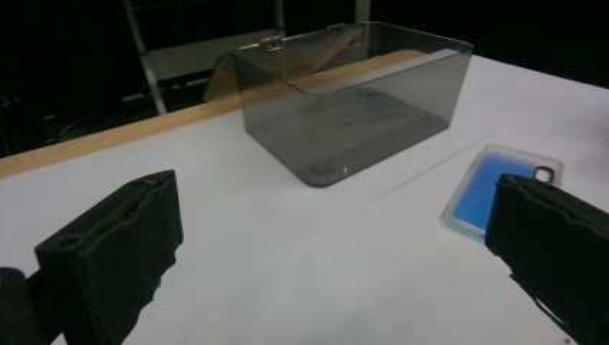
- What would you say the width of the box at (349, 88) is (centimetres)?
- I'd say 25.9 cm.
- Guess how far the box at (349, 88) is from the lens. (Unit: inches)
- It's roughly 10.1 in from the lens.
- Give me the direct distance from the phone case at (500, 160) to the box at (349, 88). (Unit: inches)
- It comes to 7.9 in.
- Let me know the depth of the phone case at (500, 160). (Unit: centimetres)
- It's 33.6 cm away.
